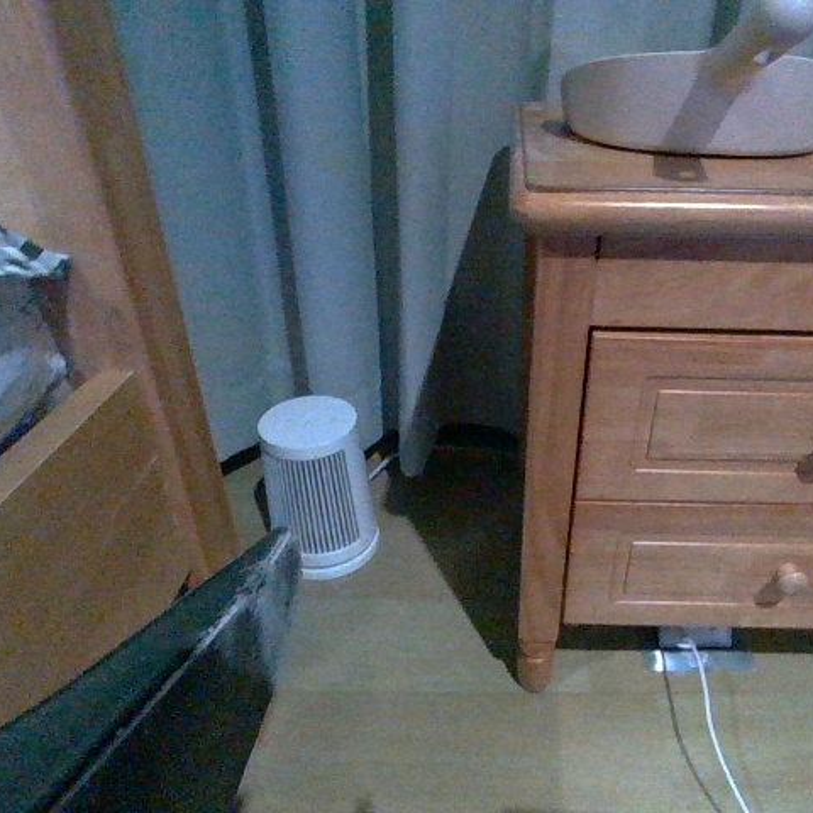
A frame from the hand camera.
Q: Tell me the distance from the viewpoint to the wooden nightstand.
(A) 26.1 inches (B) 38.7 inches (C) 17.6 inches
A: (C) 17.6 inches
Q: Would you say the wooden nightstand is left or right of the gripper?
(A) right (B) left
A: (A) right
